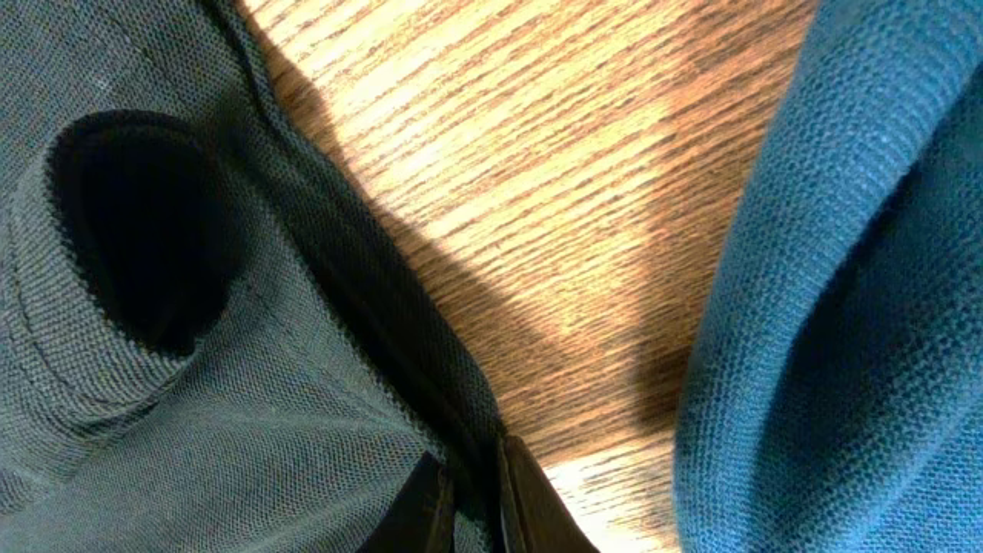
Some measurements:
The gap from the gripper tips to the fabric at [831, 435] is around six centimetres.
